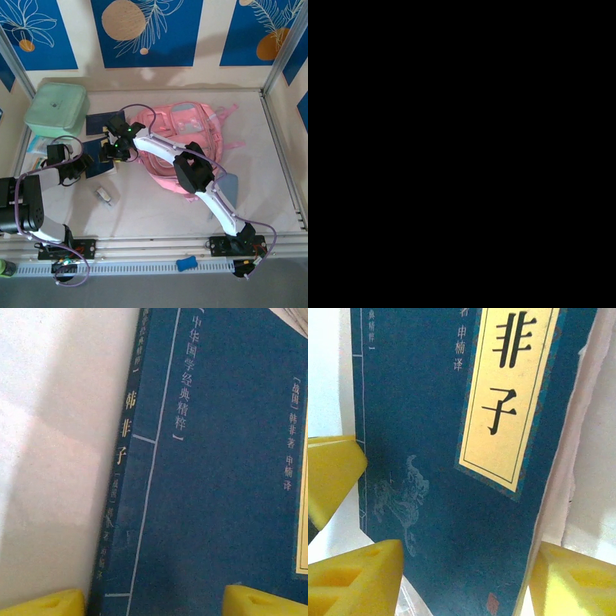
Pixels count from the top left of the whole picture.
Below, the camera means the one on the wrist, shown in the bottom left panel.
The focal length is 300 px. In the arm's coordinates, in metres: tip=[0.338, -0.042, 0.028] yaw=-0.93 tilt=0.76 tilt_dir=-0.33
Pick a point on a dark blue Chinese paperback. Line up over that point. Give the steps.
Dark blue Chinese paperback: pixel (232, 522)
Spot straight below the gripper: (153, 601)
Offset right in the picture ≈ 0.033 m
Offset up in the picture ≈ 0.023 m
Picture right, in the arm's axes = (cos(yaw), sin(yaw)) = (cos(-0.93), sin(-0.93)) = (0.598, -0.802)
Picture up, in the arm's axes = (-sin(yaw), cos(yaw)) = (0.802, 0.598)
Move = offset right × picture right + offset up × picture up = 0.033 × (0.598, -0.802) + 0.023 × (0.802, 0.598) = (0.038, -0.013) m
Goal = tip + move = (0.338, -0.042) + (0.038, -0.013) = (0.376, -0.055) m
Distance to move = √(0.038² + (-0.013)²) = 0.040 m
Lined up before the move (within 0.02 m)? 0.040 ≥ 0.02, so no
